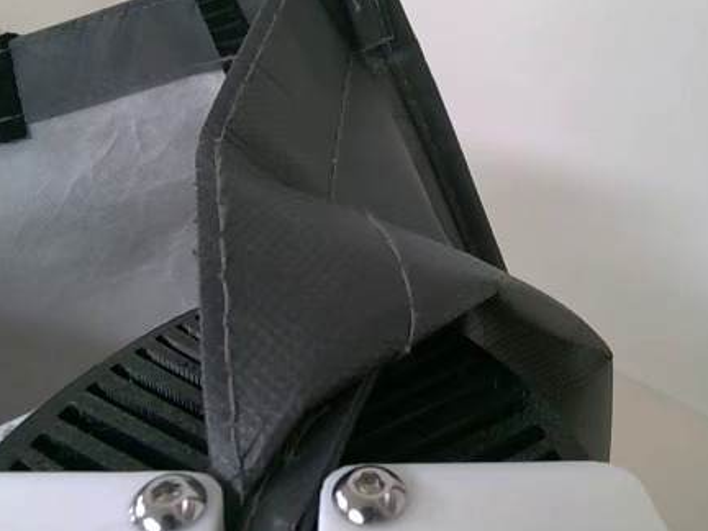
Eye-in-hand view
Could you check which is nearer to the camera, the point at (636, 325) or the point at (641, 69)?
the point at (641, 69)

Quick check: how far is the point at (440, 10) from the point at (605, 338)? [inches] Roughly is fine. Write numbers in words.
ten inches

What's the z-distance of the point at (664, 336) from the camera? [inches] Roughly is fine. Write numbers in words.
seventeen inches

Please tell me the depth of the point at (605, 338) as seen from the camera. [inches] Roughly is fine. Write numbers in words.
nineteen inches

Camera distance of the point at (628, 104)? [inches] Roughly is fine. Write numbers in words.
thirteen inches

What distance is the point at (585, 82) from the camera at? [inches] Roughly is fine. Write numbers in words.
fourteen inches

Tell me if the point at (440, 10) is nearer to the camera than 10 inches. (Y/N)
N

